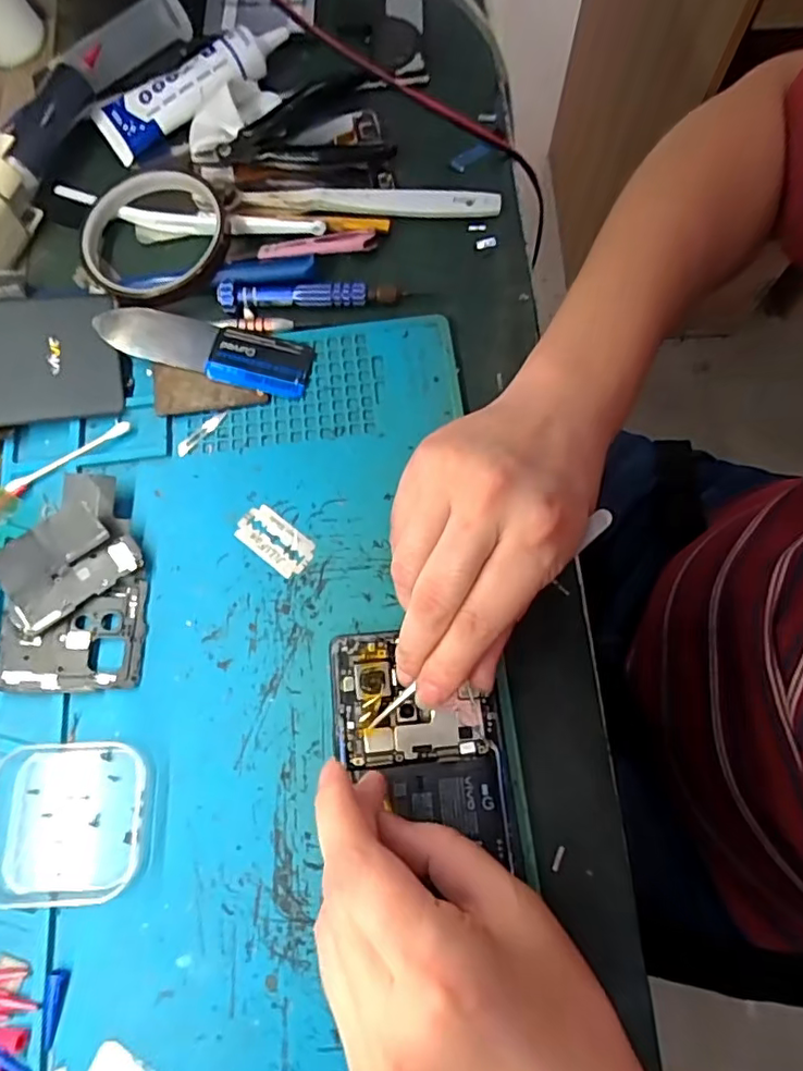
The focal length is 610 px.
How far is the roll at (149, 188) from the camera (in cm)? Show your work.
Edges: (80, 238), (225, 238)
Actual size across the line of sight ≈ 8.6 cm
Size in pixels = 225 - 80 = 145 px
Distance from the camera = focal length · actual size / size in pixels = 610 · 8.6 / 145 = 36.2 cm
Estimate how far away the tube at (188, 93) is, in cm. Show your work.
Edges: (109, 147), (286, 27)
Actual size across the line of sight ≈ 13.9 cm
Size in pixels = √((286 - 109)² + (147 - 27)²) = 214 px
Distance from the camera = focal length · actual size / size in pixels = 610 · 13.9 / 214 = 39.6 cm
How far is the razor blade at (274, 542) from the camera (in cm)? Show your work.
Edges: (243, 515), (307, 568)
Actual size across the line of sight ≈ 4.2 cm
Size in pixels = √((307 - 243)² + (568 - 515)²) = 83 px
Distance from the camera = focal length · actual size / size in pixels = 610 · 4.2 / 83 = 30.9 cm
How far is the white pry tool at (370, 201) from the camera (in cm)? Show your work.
Edges: (241, 201), (502, 206)
Actual size across the line of sight ≈ 15.9 cm
Size in pixels = √((502 - 241)² + (206 - 201)²) = 261 px
Distance from the camera = focal length · actual size / size in pixels = 610 · 15.9 / 261 = 37.2 cm
